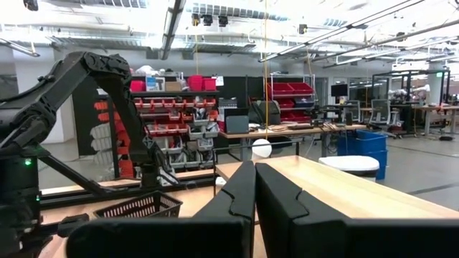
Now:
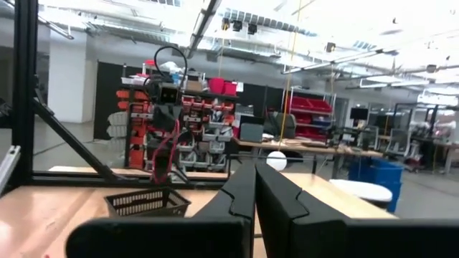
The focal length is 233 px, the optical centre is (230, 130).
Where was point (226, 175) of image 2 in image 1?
[213, 170]
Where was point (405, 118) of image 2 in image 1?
[383, 88]
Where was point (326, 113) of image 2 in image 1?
[308, 94]
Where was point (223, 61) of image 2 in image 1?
[199, 57]
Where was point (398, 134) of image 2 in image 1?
[378, 104]
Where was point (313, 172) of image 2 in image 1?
[297, 153]
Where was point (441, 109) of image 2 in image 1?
[414, 74]
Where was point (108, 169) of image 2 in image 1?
[95, 184]
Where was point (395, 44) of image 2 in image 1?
[363, 18]
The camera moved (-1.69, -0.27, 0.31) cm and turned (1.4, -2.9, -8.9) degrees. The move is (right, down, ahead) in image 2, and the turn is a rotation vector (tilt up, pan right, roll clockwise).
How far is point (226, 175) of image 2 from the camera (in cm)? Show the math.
Match in image 1: (213, 170)
Lens distortion: small
Without the rotation = (213, 170) rotated by (-1.4, 2.9, 8.9) degrees = (218, 174)
Shift in x = 218 - 226 = -8 px, too small to triangulate
Depth by eye ≈ 86.1 cm
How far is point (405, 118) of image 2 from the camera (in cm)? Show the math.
Match in image 1: (383, 88)
Lens distortion: small
Without the rotation = (383, 88) rotated by (-1.4, 2.9, 8.9) degrees = (404, 118)
Shift in x = 404 - 405 = -1 px, too small to triangulate
Depth by eye ≈ 458.5 cm
